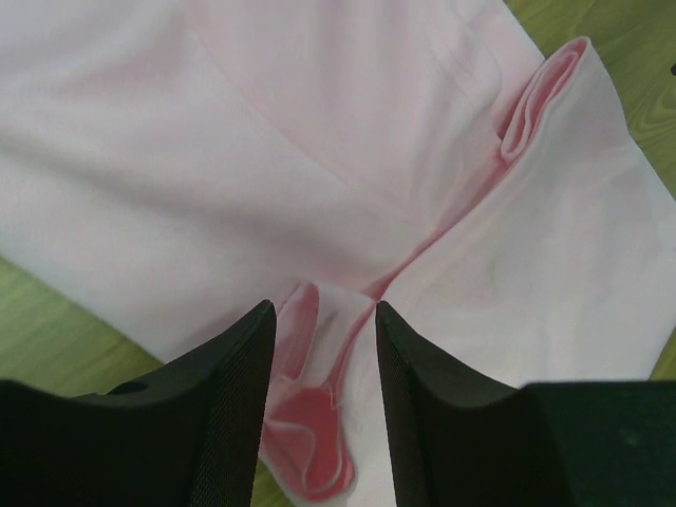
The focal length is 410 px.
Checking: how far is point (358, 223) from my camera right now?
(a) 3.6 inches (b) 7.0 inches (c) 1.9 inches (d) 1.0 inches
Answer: b
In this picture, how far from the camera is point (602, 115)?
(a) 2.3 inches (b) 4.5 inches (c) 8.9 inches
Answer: c
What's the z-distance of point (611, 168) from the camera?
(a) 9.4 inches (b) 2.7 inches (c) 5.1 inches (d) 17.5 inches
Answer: a
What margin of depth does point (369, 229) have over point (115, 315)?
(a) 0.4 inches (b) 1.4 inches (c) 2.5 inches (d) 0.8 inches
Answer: b
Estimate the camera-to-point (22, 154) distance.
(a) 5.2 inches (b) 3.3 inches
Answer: a
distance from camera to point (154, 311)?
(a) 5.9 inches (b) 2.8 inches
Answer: a
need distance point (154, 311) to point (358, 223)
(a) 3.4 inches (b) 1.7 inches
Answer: a
